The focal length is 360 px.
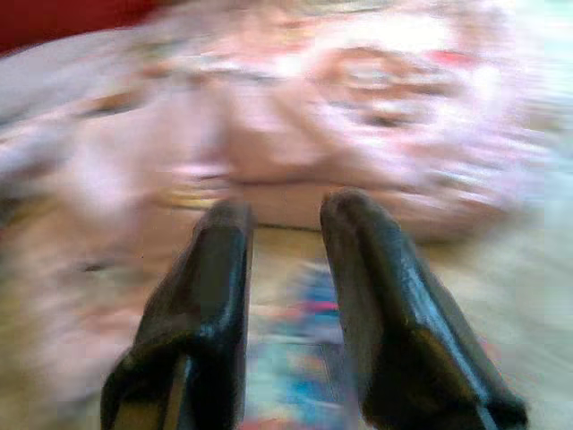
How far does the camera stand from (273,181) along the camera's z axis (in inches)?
13.45

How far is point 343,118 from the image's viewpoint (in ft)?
1.07

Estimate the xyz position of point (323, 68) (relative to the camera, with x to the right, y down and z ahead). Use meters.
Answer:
(0.060, -0.213, 0.531)

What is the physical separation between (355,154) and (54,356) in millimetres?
285

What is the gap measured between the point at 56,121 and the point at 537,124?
1.689ft

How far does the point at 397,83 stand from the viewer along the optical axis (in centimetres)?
49.3

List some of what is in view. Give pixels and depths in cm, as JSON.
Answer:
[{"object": "booklet", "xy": [299, 377], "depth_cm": 25.0}]

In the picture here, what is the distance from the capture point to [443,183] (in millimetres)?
310

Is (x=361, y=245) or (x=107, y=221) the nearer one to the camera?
(x=361, y=245)

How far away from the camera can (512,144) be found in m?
0.38

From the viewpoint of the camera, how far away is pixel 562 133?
39.4cm

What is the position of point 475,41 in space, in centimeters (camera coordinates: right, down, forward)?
(30.6, -27.2, 56.5)

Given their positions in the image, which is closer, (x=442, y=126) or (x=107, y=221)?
(x=107, y=221)

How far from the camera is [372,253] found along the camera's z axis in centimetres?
6.6

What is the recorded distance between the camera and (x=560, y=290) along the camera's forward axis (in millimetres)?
291

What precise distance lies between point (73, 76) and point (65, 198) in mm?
283

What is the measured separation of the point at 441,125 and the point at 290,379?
33.0 centimetres

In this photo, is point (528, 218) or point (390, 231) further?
point (528, 218)
